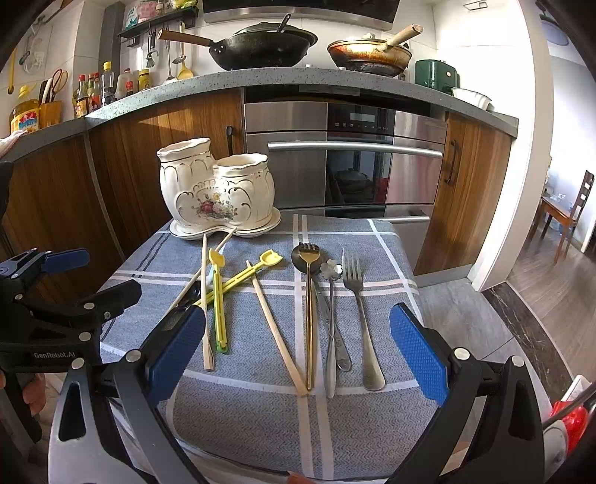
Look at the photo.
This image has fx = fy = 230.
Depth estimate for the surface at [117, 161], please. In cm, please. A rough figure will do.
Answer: 45 cm
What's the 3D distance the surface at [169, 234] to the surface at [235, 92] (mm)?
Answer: 346 mm
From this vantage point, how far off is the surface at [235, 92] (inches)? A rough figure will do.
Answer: 17 in
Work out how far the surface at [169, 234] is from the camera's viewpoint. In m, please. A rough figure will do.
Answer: 0.37 m
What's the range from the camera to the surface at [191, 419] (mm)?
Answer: 129 mm
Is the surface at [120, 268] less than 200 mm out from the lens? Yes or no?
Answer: no
